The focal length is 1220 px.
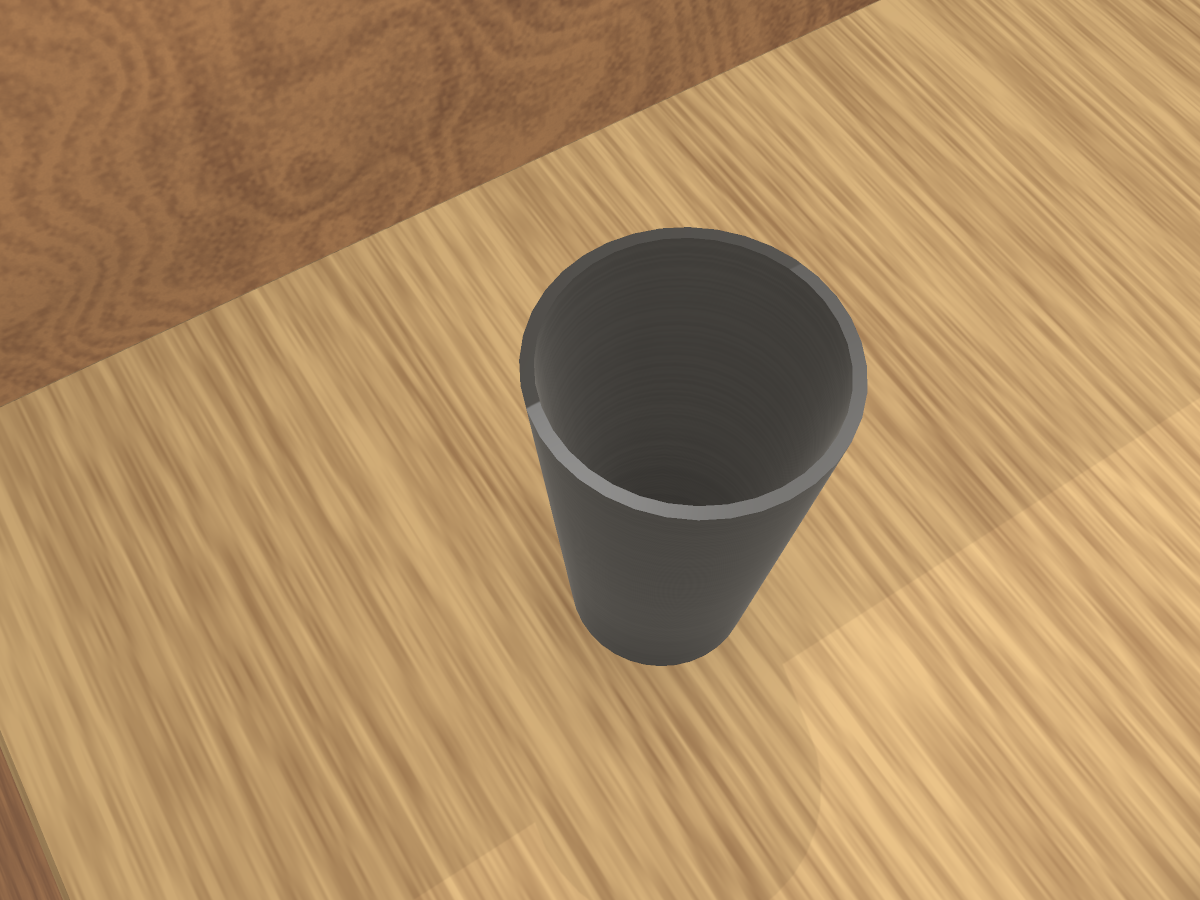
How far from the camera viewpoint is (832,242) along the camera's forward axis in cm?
41.1

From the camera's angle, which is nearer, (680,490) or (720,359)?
(720,359)

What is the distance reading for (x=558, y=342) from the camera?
10.56 inches

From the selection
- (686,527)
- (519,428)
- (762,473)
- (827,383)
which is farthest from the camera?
(519,428)

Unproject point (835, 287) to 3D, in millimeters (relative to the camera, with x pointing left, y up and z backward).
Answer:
(-77, 53, -402)

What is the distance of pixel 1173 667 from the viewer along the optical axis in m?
0.340

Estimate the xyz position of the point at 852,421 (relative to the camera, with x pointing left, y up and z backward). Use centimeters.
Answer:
(-5.0, 0.6, -24.4)

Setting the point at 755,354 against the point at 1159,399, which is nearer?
the point at 755,354

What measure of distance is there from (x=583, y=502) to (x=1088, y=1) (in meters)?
0.347

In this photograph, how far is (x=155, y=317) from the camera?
43.8 cm

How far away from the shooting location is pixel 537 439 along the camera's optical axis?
24.8 cm

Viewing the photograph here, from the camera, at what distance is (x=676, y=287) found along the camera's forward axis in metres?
0.279

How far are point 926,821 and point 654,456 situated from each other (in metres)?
0.119

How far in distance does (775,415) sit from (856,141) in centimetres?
17.7

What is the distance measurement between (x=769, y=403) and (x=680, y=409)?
29 mm

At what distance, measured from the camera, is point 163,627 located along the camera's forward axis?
33.9cm

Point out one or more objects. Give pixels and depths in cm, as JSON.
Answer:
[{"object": "cup", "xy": [684, 420], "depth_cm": 32.1}]

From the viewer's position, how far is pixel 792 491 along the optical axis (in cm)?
23.6
